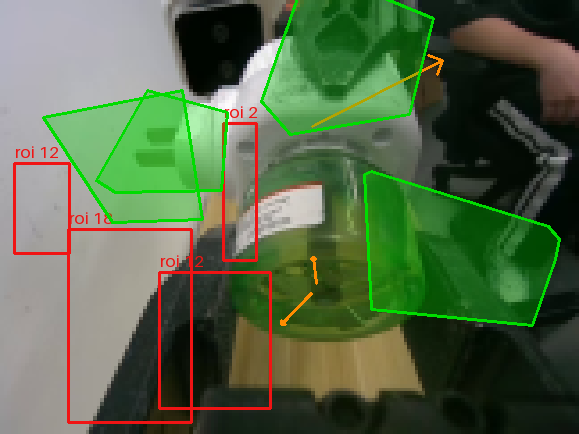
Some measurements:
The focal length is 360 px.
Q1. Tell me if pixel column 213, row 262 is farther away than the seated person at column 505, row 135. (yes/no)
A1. no

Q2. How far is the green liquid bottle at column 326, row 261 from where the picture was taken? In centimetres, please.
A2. It's roughly 6.5cm from the lens.

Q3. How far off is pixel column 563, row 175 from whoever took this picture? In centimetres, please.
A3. About 78.0cm.

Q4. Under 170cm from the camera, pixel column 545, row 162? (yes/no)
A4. yes

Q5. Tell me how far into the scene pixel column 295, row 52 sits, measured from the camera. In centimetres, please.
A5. 9.3cm or so.

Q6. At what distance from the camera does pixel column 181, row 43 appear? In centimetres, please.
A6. I'd say 15.7cm.

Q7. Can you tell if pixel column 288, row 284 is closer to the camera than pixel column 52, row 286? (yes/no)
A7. yes

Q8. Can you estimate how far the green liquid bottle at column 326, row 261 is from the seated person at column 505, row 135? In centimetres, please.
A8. Close to 93.3cm.

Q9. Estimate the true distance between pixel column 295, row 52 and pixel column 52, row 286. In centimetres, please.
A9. Around 23.5cm.

